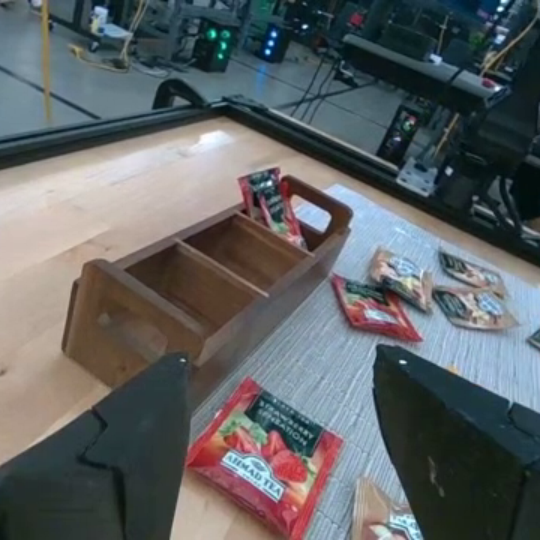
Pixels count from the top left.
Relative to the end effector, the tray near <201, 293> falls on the left.
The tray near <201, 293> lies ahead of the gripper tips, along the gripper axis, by 7.2 inches.
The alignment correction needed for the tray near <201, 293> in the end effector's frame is 1.2 inches to the left and 2.3 inches down.
